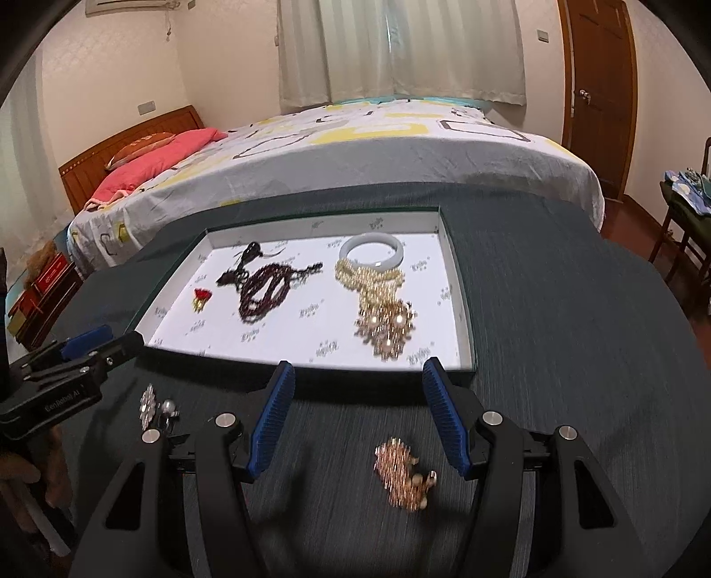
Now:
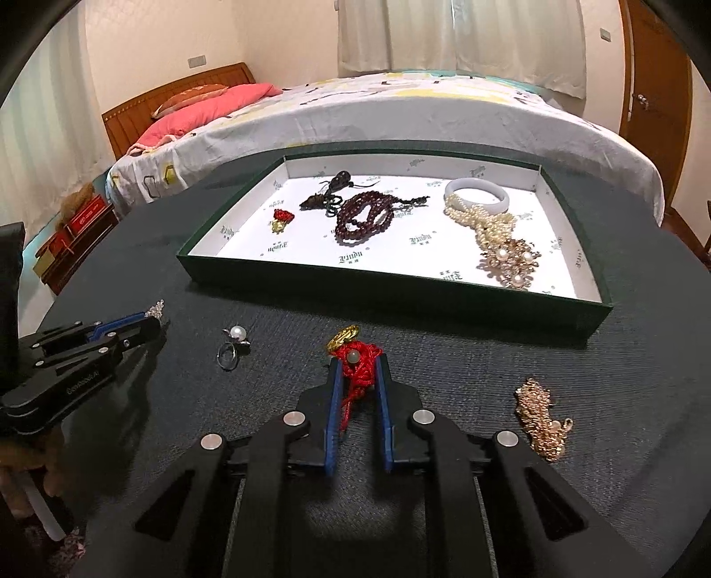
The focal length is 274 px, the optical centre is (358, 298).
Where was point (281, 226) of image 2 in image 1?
[201, 304]
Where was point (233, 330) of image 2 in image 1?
[165, 405]
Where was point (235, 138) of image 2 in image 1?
[175, 198]
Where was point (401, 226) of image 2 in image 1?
[295, 297]
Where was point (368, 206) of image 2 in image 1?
[269, 279]
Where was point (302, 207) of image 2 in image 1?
[219, 283]
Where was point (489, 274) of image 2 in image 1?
[365, 340]
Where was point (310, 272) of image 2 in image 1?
[207, 360]
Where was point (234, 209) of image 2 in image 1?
[164, 290]
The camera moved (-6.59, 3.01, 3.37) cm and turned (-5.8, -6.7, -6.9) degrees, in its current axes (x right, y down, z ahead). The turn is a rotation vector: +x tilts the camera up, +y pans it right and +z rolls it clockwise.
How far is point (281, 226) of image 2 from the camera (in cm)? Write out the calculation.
Same point in image 1: (201, 304)
Lens distortion: too large to triangulate
Estimated depth ~ 25.0 cm
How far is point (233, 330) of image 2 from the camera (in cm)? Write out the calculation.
Same point in image 1: (165, 405)
Lens distortion: too large to triangulate
Estimated depth ~ 16.0 cm
